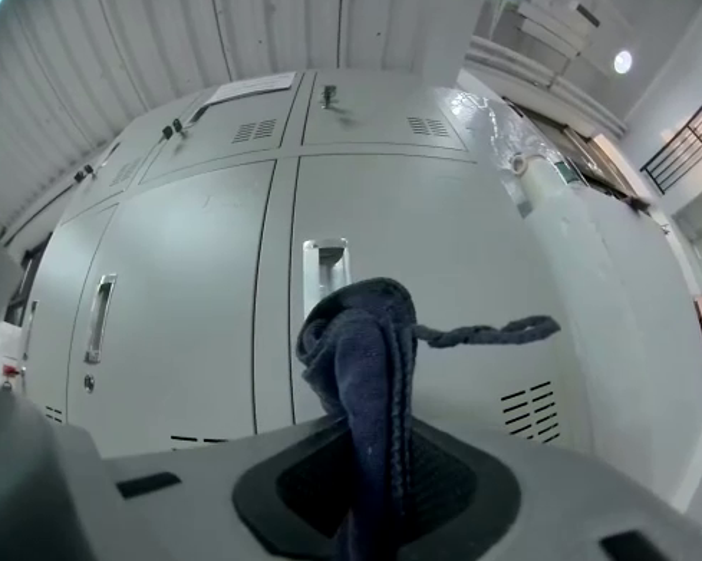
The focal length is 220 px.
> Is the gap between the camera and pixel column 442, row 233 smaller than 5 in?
no
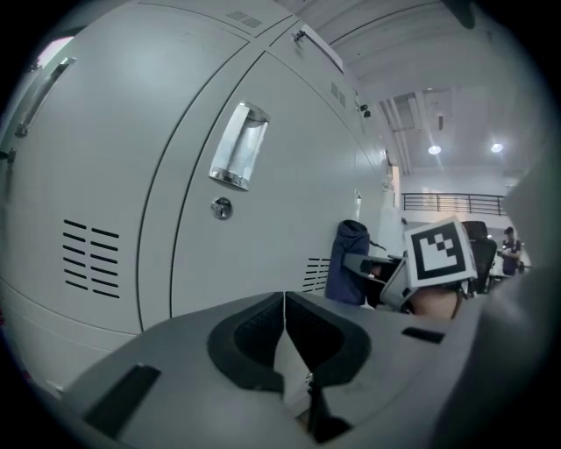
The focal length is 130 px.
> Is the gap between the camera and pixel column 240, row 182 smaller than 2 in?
no
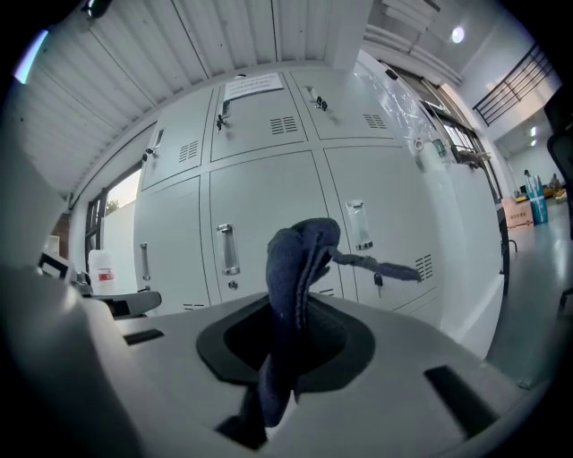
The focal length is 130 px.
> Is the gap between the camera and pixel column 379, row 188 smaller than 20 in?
yes
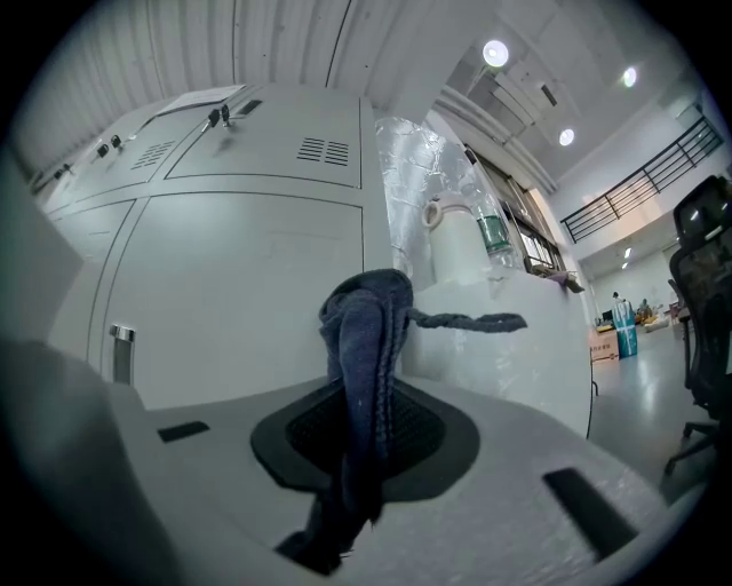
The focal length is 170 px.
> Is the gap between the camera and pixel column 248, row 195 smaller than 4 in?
no
